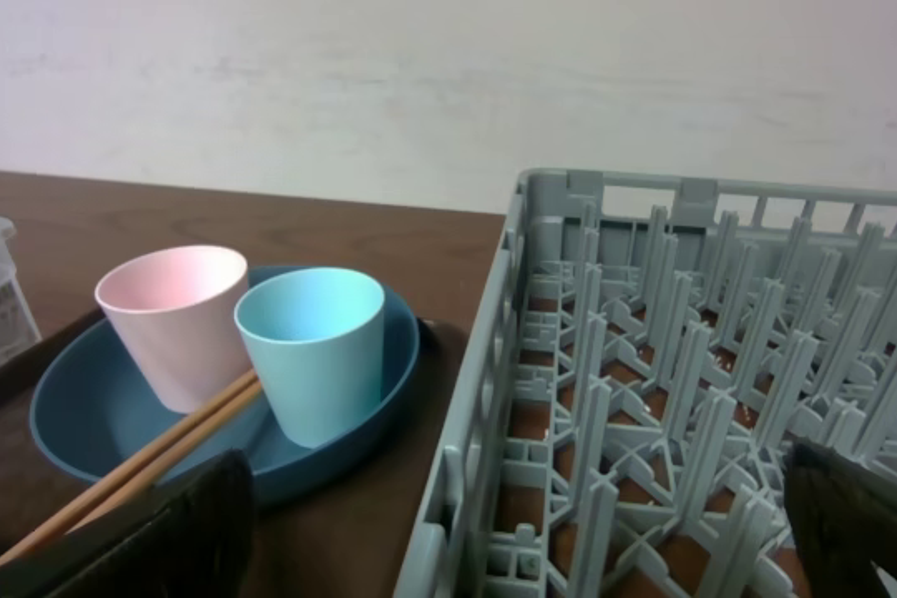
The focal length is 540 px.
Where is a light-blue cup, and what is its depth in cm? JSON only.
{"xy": [308, 316], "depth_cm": 31.4}
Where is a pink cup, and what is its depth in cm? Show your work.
Position in the image: (165, 314)
Endpoints: (130, 354), (247, 281)
Apparent size = sqrt((247 - 130)**2 + (354 - 281)**2) = 138 px
Actual size ~ 7.2 cm
Distance = focal length * actual size / apparent size = 540 * 7.2 / 138 = 28.2 cm
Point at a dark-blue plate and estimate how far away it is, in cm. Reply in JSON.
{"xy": [98, 414], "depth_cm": 30.3}
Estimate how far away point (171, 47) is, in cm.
57.7
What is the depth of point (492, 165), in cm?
59.0
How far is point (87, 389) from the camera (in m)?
0.304
